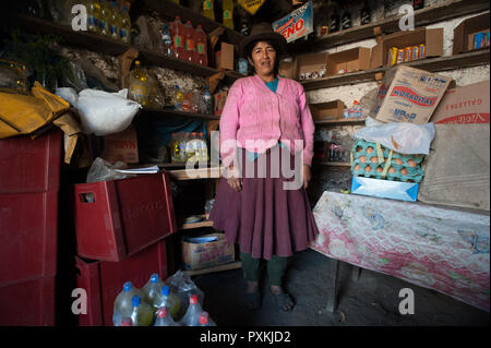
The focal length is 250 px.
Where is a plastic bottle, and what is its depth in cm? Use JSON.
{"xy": [124, 302], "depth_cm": 101.5}
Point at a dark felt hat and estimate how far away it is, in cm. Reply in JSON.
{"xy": [262, 36], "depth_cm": 146.2}
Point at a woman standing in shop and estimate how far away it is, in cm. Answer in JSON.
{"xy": [266, 167], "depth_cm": 140.2}
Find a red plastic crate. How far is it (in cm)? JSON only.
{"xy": [122, 216], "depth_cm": 122.7}
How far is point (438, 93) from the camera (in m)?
0.76
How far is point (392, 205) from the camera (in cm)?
106.5
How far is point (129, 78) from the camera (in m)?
1.96
